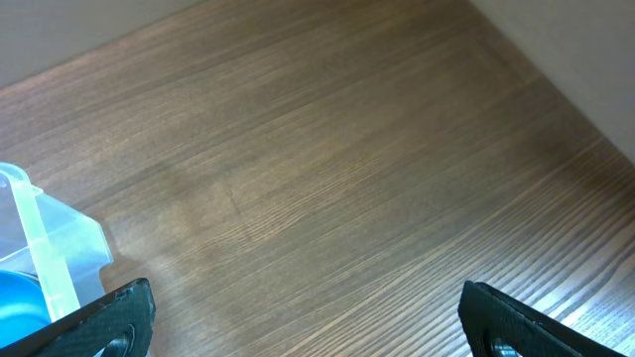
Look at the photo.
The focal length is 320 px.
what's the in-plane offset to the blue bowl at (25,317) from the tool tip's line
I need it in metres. 0.295 left, then 0.194 down
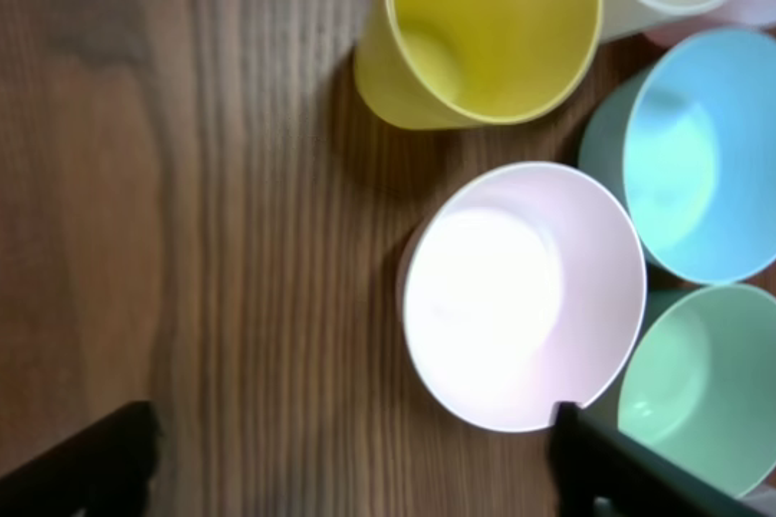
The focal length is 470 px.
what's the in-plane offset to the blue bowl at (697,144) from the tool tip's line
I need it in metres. 0.200 right, then 0.014 up
